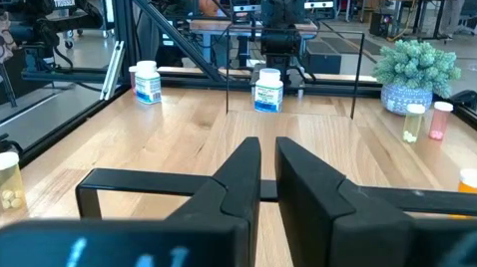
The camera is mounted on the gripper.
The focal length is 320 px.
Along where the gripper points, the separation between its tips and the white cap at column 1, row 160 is 8.0 in.
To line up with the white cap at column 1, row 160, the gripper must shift left.
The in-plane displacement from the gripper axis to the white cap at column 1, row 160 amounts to 10.6 in left and 5.1 in down.
